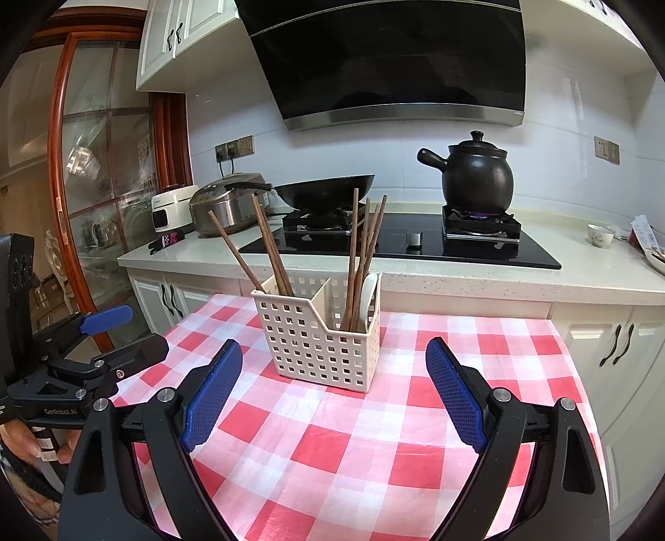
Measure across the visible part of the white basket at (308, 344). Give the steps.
Real span ≈ 15.7 cm
Opposite edges: (312, 382), (317, 272)
Span in pixels = √((317 - 312)² + (382 - 272)²) = 110 px
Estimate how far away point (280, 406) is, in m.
0.31
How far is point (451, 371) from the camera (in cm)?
9.1
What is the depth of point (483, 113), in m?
0.64
